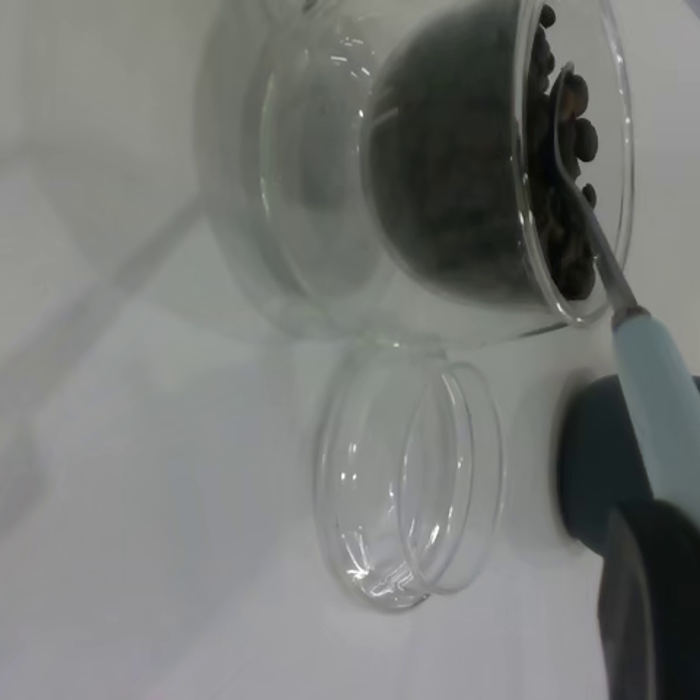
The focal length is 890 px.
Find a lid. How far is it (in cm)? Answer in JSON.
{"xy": [409, 489], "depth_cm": 31.2}
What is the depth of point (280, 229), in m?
0.249
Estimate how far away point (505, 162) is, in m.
0.193
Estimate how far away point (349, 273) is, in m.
0.276
